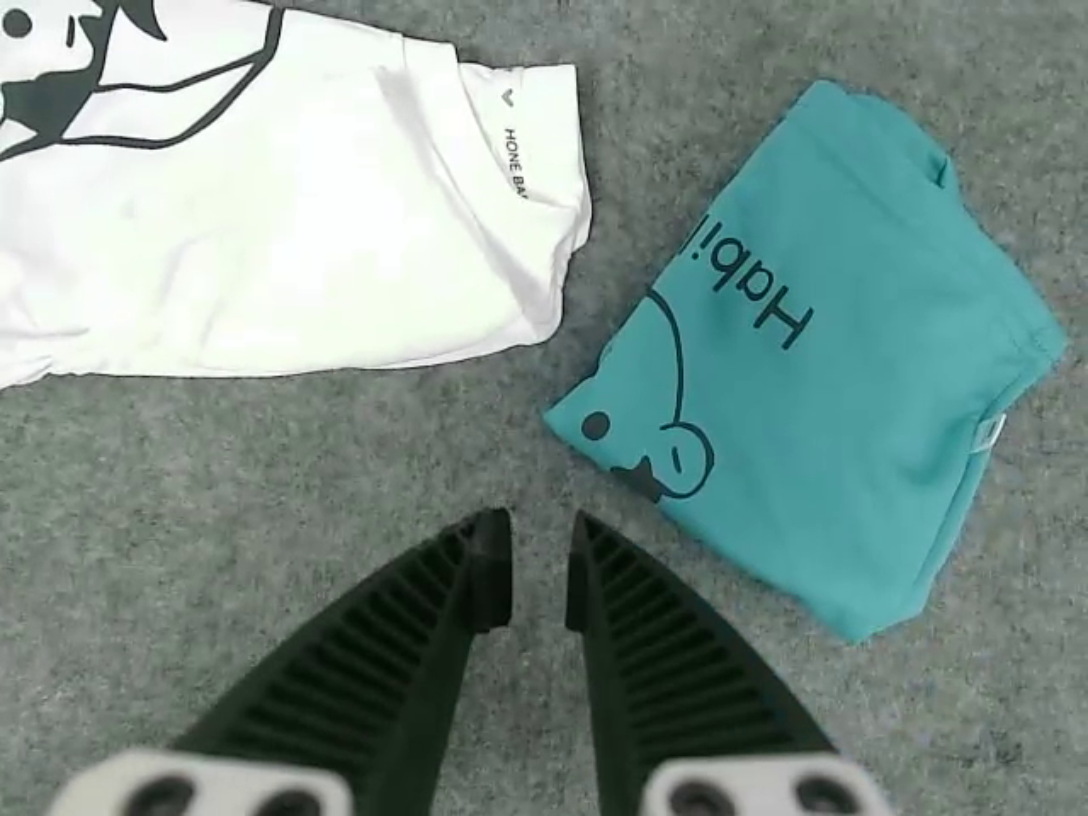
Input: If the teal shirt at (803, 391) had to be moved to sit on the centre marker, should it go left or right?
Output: Left
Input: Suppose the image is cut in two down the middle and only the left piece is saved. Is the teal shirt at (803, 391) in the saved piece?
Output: No
